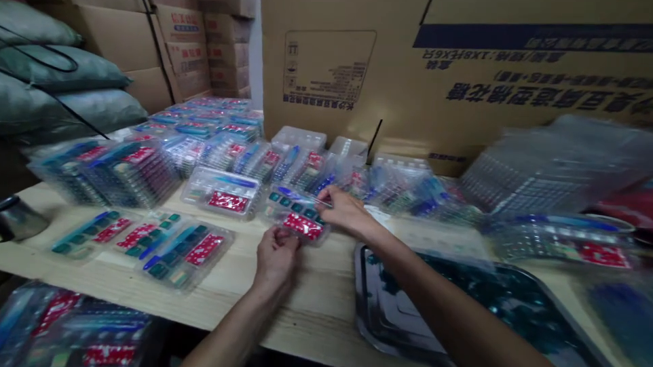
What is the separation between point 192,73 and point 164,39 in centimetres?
37.8

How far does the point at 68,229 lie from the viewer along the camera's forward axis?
39.2cm

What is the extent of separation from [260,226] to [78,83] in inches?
41.51

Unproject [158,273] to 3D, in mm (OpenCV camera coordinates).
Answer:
(-290, 207, 347)

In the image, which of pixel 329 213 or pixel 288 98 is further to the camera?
pixel 288 98

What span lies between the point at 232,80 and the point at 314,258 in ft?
6.90

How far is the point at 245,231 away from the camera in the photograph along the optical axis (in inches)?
18.90

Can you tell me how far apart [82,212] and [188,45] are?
1.61 metres

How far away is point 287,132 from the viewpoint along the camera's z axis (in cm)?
66.1

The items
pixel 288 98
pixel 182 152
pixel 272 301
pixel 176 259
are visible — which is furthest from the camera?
pixel 288 98

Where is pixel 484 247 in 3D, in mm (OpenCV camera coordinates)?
(302, 163, 537)

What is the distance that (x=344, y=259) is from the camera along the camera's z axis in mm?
466

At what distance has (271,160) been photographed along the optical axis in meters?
0.61

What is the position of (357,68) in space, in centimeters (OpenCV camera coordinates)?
(8.1, -40.4, 55.6)

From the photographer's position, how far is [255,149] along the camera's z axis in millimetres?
582

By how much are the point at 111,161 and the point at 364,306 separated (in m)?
0.60

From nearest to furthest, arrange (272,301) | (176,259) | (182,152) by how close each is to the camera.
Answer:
(272,301)
(176,259)
(182,152)

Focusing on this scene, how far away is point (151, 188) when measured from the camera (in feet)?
1.49

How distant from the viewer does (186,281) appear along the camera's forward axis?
1.155 feet

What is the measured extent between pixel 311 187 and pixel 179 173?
392mm

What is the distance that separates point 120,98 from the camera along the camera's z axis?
2.621ft

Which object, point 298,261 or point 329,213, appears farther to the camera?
point 298,261
